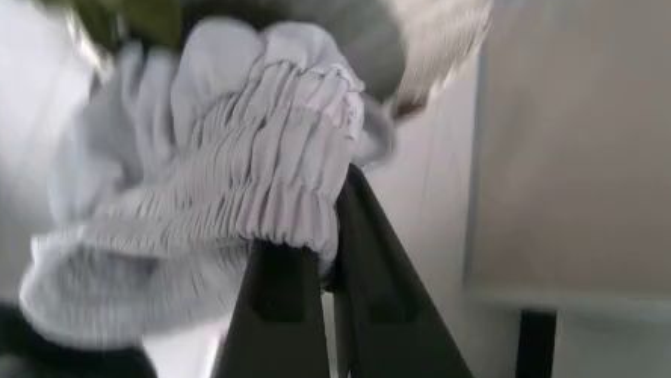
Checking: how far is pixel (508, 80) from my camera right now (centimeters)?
It's 128.3 cm away.
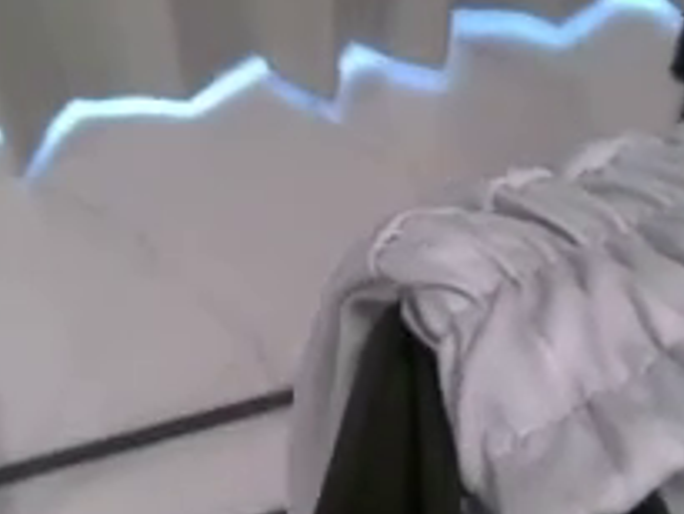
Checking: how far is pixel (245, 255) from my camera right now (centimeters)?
It's 137.1 cm away.
